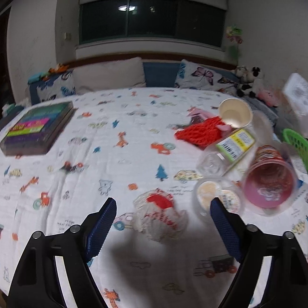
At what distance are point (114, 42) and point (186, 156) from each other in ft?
6.367

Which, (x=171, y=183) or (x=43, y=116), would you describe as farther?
(x=43, y=116)

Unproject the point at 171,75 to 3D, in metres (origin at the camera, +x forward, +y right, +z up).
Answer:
(1.144, 0.146, 0.691)

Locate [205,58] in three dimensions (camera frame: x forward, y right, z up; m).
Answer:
(1.314, 0.559, 1.085)

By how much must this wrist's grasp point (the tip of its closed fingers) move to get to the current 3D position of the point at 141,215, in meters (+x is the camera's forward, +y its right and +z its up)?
(0.003, -0.020, -0.018)

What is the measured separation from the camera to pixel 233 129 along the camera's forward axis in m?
0.228

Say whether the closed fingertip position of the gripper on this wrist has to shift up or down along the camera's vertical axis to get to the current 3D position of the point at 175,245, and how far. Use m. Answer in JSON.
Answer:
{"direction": "down", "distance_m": 0.063}

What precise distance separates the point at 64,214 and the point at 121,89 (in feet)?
1.683

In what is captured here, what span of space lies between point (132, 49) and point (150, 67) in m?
0.759

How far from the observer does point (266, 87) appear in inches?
39.02

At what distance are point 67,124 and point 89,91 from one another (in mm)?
821

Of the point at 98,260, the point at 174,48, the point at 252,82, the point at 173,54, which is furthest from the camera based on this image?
the point at 174,48

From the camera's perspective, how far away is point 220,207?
0.275 ft

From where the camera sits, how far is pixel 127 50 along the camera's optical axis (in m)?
1.509

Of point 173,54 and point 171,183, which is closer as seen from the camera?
point 171,183

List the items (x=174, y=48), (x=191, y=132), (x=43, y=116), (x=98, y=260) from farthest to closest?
1. (x=174, y=48)
2. (x=43, y=116)
3. (x=191, y=132)
4. (x=98, y=260)

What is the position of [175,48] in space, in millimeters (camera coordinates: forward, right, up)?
(1538, 264, 1394)

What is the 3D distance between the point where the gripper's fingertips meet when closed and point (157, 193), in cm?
2.5

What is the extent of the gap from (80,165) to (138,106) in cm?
25.0

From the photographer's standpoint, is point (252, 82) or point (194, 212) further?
point (252, 82)

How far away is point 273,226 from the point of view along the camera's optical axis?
144mm

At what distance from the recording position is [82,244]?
58 mm

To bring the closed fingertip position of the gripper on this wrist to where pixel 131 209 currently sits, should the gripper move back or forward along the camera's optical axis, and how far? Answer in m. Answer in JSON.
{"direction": "forward", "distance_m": 0.049}

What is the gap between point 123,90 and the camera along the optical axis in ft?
1.769

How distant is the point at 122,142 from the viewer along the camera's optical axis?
28.3 cm

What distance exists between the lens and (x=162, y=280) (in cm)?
11.1

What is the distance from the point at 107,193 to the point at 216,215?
6.05 inches
